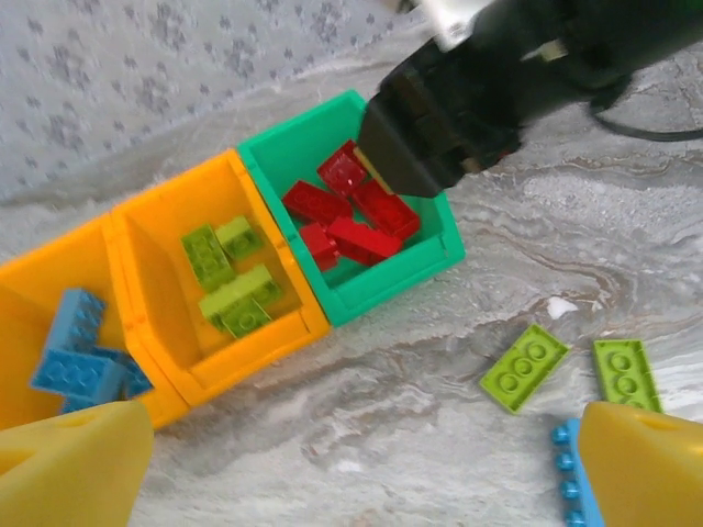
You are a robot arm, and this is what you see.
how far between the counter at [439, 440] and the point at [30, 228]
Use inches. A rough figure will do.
approx 20 inches
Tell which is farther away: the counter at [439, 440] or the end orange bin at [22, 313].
The end orange bin is the farther one.
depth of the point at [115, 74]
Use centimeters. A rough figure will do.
Around 49 centimeters.
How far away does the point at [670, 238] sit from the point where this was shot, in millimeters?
349 millimeters from the camera.
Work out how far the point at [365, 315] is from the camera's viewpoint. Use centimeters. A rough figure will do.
It's about 36 centimeters away.
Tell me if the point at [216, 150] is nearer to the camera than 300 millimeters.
no
